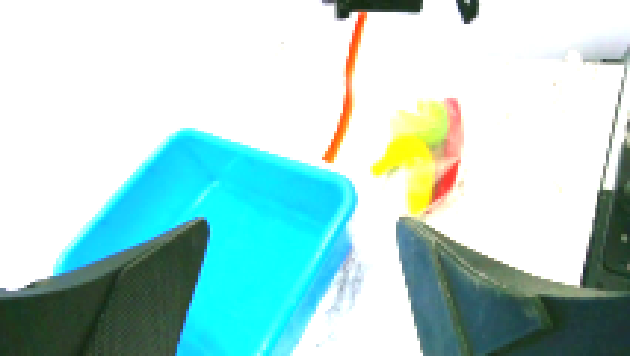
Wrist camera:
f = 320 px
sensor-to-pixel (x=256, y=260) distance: 51.4 cm
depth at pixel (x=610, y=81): 49.0 cm
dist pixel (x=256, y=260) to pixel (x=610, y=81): 61.5 cm
